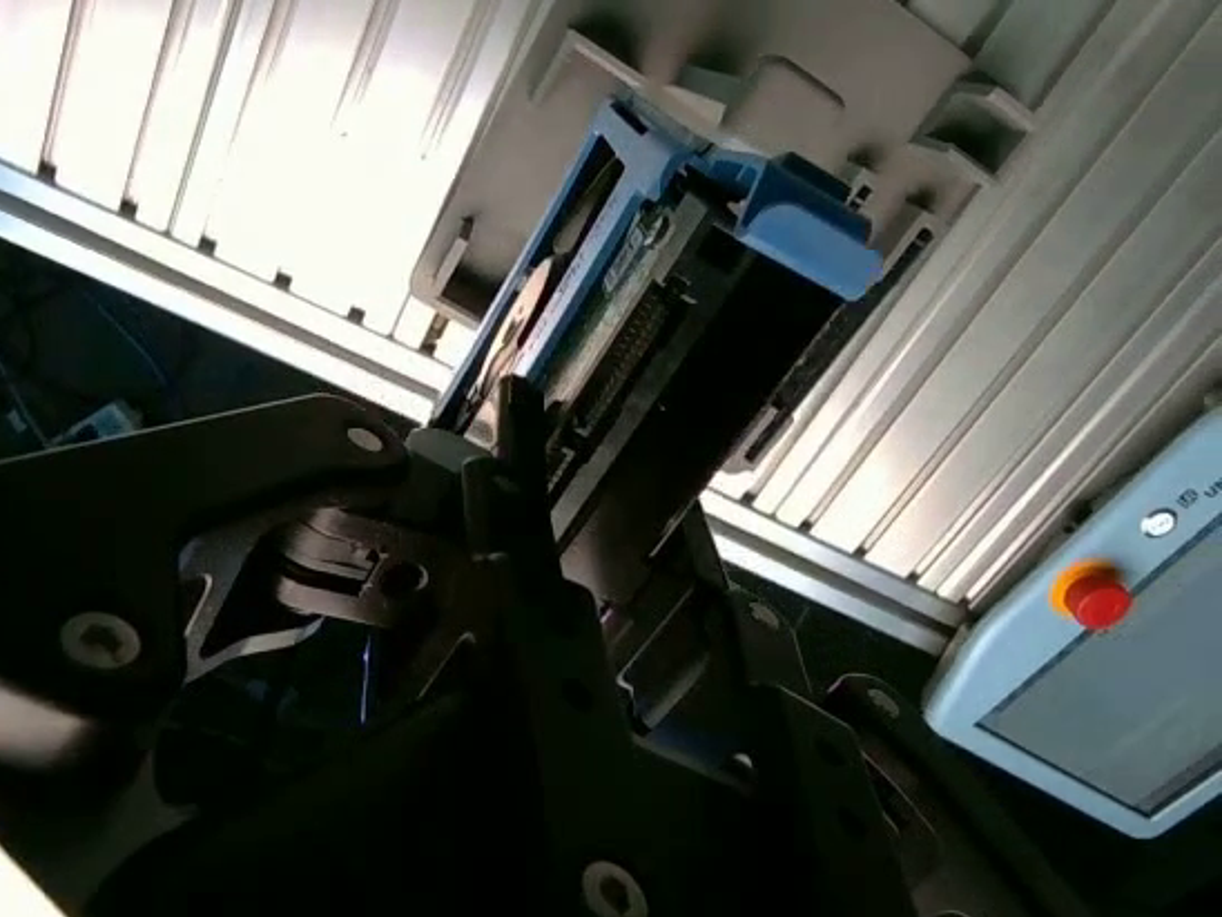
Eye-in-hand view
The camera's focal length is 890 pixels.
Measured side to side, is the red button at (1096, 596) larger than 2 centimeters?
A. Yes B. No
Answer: A.
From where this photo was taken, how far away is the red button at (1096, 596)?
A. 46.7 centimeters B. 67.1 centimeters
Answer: A.
